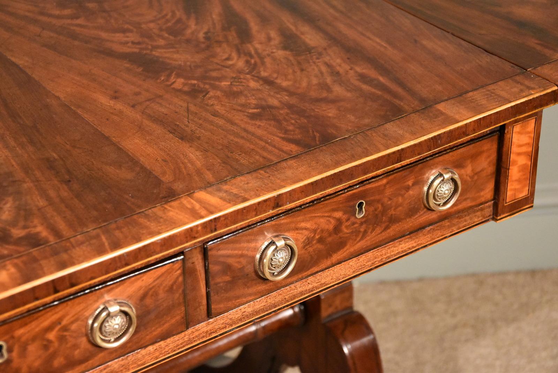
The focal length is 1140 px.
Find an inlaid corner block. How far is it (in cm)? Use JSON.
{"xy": [518, 166], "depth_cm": 121.5}
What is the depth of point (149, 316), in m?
1.056
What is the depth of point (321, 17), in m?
1.314
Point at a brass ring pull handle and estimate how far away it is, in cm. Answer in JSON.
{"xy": [111, 324], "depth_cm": 103.2}
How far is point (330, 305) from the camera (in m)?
1.442
